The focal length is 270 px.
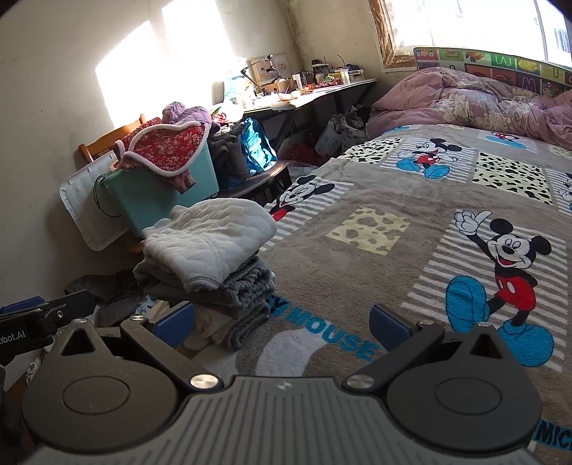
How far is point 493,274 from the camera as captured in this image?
358mm

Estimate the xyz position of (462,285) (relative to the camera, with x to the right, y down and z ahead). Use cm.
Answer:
(30.0, 7.4, 36.6)

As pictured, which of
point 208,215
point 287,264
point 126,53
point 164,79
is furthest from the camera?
point 164,79

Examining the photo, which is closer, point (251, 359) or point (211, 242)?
point (211, 242)

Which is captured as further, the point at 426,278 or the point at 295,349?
the point at 426,278

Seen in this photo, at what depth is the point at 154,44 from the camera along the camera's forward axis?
1.092 m

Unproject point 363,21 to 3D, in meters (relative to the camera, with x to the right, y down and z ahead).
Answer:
(0.569, -1.539, 1.323)

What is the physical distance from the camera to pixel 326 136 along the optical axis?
5.719 feet

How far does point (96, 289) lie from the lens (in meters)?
1.038

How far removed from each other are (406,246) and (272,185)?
0.926 meters

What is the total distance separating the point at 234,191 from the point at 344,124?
0.931m

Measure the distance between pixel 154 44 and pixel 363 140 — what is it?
1413 millimetres

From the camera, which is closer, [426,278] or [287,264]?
[426,278]

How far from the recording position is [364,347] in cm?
33.8

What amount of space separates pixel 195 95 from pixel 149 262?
138.2cm

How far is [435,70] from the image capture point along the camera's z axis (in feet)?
3.733

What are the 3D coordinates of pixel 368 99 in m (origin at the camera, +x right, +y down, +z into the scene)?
(0.641, -1.057, 1.713)

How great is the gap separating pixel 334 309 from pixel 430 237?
0.256 meters

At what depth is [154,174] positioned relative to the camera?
90.2cm

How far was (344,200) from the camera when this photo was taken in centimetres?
67.9

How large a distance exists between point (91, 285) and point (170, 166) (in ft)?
2.366

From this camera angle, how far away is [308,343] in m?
0.366

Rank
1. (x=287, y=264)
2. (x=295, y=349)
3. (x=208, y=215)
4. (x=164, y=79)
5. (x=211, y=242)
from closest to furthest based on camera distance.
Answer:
(x=211, y=242), (x=295, y=349), (x=208, y=215), (x=287, y=264), (x=164, y=79)
